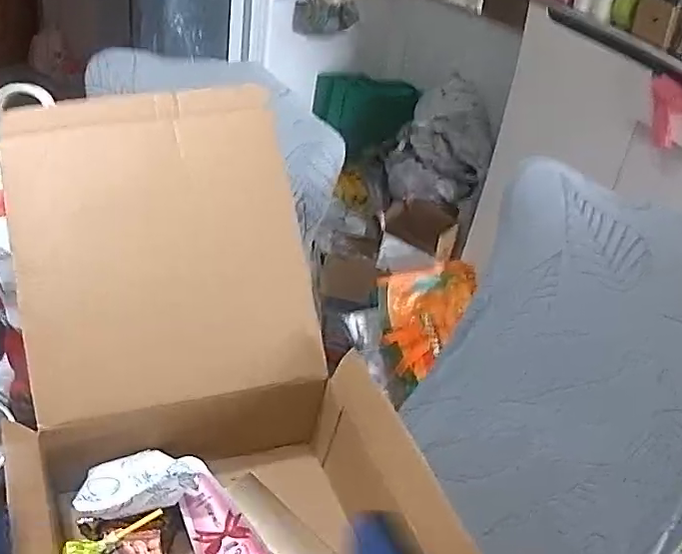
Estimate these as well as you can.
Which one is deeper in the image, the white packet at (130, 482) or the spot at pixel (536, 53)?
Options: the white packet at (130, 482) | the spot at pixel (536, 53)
the spot at pixel (536, 53)
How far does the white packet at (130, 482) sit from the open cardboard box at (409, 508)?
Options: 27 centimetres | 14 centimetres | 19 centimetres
19 centimetres
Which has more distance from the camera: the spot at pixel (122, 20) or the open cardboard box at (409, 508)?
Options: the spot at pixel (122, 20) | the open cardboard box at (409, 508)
the spot at pixel (122, 20)
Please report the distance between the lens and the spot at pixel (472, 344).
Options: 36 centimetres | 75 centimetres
75 centimetres
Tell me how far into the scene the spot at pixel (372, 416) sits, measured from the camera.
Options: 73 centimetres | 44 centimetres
44 centimetres
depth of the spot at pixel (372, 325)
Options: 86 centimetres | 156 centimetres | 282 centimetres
156 centimetres
